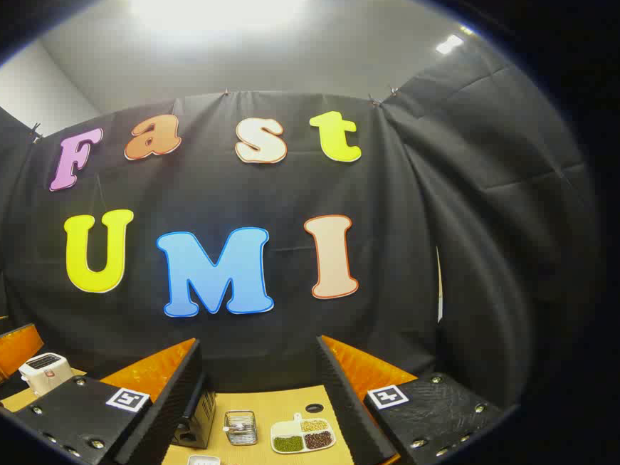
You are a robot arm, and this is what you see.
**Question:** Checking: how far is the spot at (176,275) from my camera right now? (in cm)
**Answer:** 57.5 cm.

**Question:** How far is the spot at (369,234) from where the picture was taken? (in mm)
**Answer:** 763 mm.

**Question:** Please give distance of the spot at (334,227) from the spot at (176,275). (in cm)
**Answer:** 52.5 cm.

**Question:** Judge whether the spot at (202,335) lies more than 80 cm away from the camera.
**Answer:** No.

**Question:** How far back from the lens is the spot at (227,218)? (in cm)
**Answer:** 65.7 cm.

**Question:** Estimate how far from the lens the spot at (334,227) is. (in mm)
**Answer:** 735 mm.

